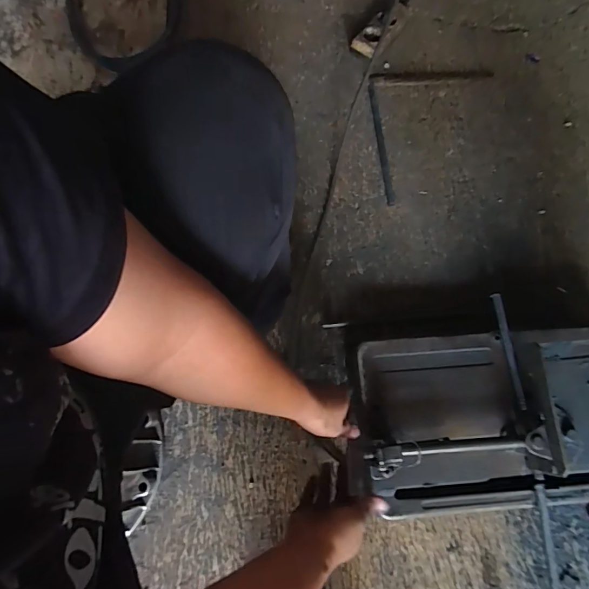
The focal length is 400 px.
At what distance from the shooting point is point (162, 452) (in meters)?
0.635

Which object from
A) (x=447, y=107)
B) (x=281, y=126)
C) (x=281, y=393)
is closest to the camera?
(x=281, y=126)

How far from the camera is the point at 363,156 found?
77.8 cm

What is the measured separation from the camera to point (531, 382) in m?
0.578

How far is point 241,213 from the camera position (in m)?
0.324

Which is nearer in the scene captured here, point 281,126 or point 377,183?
point 281,126

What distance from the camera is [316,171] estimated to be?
2.521ft

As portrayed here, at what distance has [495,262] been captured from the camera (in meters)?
0.706

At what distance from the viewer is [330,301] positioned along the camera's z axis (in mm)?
704

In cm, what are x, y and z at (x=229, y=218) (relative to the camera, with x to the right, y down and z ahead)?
(-5.2, -6.1, 32.1)

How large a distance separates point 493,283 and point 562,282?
11.0 cm

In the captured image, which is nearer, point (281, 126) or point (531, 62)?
point (281, 126)

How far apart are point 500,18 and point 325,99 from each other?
1.423 feet

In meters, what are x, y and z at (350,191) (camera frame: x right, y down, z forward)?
(0.106, -0.195, 0.759)

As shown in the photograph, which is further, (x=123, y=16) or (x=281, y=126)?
(x=123, y=16)

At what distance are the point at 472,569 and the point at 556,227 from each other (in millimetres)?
593

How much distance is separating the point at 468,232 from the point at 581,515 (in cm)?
48.2

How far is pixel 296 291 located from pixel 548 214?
19.49 inches

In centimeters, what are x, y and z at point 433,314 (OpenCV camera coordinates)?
(23.7, 3.4, 68.2)

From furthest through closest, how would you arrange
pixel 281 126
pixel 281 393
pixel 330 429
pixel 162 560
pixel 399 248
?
pixel 399 248 → pixel 162 560 → pixel 330 429 → pixel 281 393 → pixel 281 126

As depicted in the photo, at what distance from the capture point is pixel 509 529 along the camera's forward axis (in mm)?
610

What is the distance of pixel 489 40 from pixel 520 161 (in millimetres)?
288

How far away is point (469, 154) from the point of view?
2.559 ft
